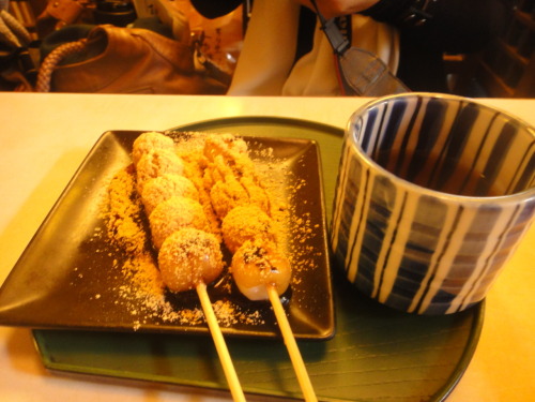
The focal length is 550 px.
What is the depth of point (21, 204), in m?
0.460
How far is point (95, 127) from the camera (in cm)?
54.4
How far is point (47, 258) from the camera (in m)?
0.401
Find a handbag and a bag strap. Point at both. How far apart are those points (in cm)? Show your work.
Handbag: at (125, 65), depth ≈ 81.9 cm
Bag strap: at (55, 62), depth ≈ 78.4 cm
Offset across the image ≈ 9.2 cm
Depth offset = 81.9 - 78.4 = 3.5 cm
Distance = √(offset across the image² + depth offset²) = √(9.2² + 3.5²) = 9.8 cm
